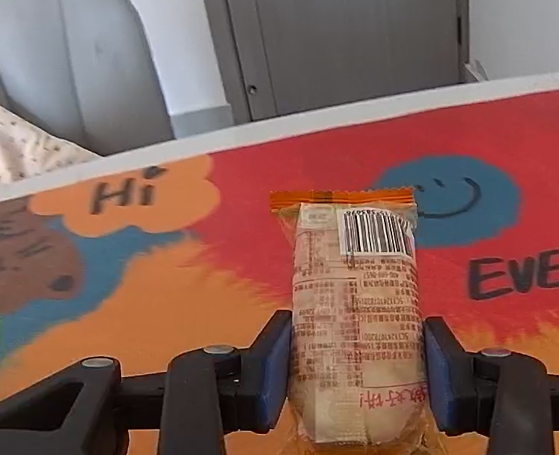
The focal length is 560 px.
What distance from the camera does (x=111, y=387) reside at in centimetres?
8.8

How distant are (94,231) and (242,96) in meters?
1.59

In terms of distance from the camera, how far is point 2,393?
264mm

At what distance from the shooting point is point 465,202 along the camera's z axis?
1.035ft

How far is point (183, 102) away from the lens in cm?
191.8

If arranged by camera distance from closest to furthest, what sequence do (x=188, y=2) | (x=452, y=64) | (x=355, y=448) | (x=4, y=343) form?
(x=355, y=448)
(x=4, y=343)
(x=188, y=2)
(x=452, y=64)

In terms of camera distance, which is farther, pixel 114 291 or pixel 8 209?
pixel 8 209

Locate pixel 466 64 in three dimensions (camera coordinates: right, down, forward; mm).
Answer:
(659, -579, 1858)

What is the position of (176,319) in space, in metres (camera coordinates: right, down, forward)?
(-0.054, 0.048, 0.286)

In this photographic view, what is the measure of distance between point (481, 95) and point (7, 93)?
0.71 metres

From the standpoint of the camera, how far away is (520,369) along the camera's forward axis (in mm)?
87

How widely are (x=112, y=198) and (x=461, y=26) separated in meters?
1.71

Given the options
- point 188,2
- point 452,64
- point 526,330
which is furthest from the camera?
point 452,64

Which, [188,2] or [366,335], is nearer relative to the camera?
[366,335]

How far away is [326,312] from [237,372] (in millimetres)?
34

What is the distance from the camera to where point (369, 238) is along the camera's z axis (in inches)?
5.39

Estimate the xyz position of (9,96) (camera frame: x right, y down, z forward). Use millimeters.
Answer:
(-432, -196, 793)

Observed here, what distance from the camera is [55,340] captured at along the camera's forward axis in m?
0.29

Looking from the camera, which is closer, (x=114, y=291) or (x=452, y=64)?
(x=114, y=291)

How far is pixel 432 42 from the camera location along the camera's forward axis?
1.82m

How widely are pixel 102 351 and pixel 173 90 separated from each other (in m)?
1.72

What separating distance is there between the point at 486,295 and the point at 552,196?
0.302 feet

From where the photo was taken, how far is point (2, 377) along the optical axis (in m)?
0.27
